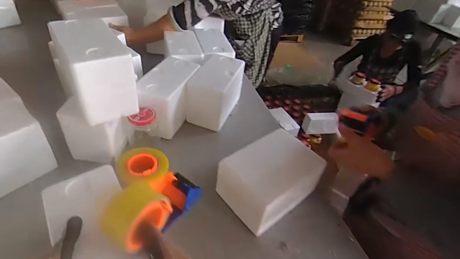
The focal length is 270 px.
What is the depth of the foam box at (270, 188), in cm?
63.9
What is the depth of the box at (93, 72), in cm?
61.9
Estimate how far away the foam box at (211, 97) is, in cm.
88.1
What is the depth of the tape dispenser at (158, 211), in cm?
41.2
